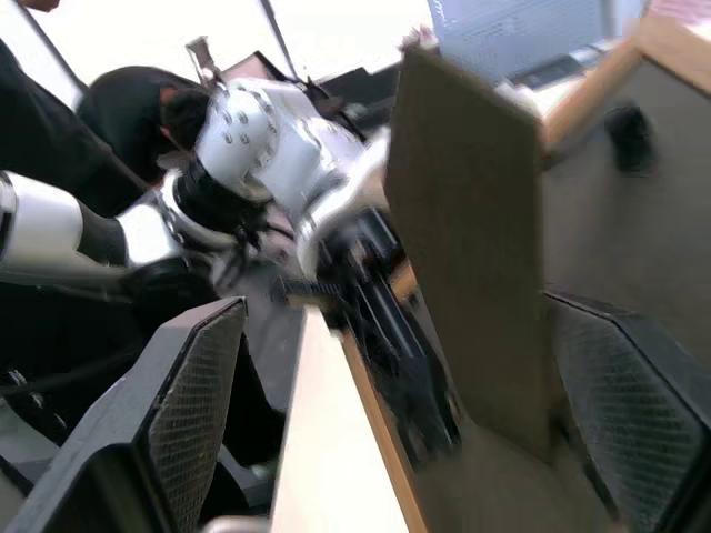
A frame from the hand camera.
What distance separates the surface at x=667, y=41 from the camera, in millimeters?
In this image, the depth of the surface at x=667, y=41 is roughly 124 mm.
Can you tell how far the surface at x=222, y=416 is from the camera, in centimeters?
From the lens, the surface at x=222, y=416 is about 8.6 cm away.
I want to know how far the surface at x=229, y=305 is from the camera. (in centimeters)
The surface at x=229, y=305 is at a depth of 9.5 cm.
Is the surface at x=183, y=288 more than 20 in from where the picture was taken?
no
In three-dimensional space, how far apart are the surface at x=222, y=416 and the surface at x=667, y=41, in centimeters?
Measured in 3D, the distance from the surface at x=222, y=416 to the surface at x=667, y=41 is 15.4 cm.
